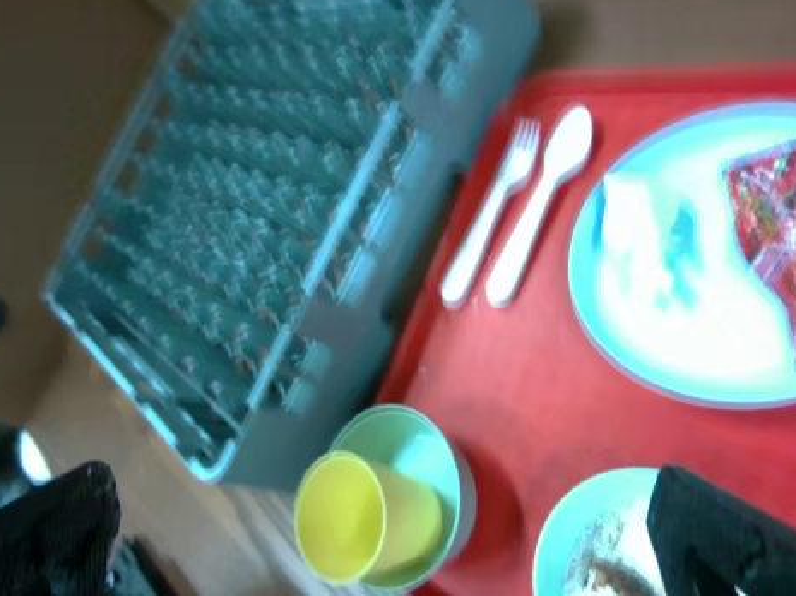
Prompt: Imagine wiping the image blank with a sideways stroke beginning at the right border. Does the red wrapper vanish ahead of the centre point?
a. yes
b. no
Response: a.

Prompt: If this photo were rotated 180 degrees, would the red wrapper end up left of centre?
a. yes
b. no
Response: a.

